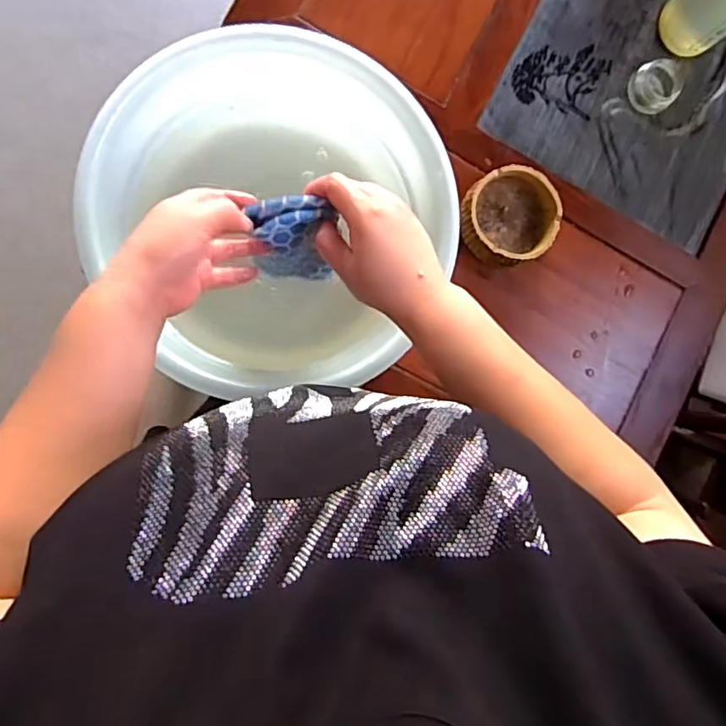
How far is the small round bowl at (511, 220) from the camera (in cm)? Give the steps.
Opposite edges: (460, 214), (563, 214)
Actual span ≈ 13.3 cm
Span in pixels = 563 − 460 = 103 px
Focal length ≈ 580 px
Depth = focal length × actual span / span in pixels = 580 × 13.3 / 103 = 74.9 cm
